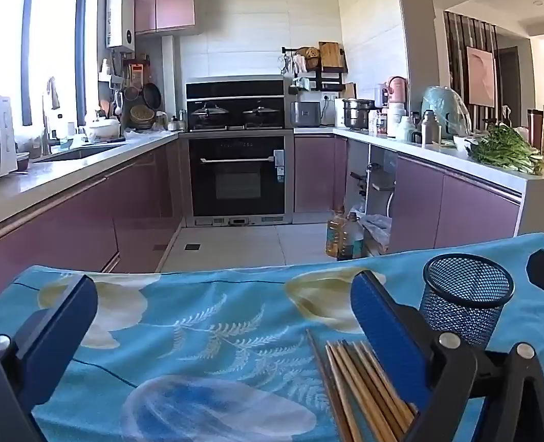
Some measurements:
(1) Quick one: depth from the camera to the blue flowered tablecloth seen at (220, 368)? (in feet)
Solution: I'd estimate 0.9 ft.
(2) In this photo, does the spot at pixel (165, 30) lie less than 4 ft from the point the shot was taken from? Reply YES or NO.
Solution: NO
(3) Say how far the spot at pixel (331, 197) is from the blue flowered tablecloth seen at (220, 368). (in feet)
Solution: I'd say 7.8 ft.
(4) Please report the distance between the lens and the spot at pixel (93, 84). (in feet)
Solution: The spot at pixel (93, 84) sits about 6.1 ft away.
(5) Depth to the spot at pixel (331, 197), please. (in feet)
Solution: Roughly 8.4 ft from the viewpoint.
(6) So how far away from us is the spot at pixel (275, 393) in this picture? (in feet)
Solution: The depth is 0.8 ft.
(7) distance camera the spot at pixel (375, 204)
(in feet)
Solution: Roughly 6.0 ft from the viewpoint.
